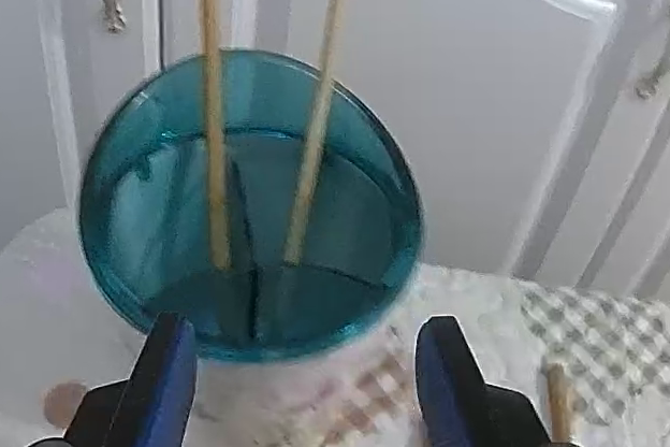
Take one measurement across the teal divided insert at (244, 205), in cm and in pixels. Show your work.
Actual size ≈ 12.1 cm
Opposite edges: (94, 144), (412, 274)
Apparent size = √((412 − 94)² + (274 − 144)²) = 344 px
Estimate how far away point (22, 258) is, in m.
0.35
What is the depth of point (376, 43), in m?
0.51
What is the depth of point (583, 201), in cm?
59.9
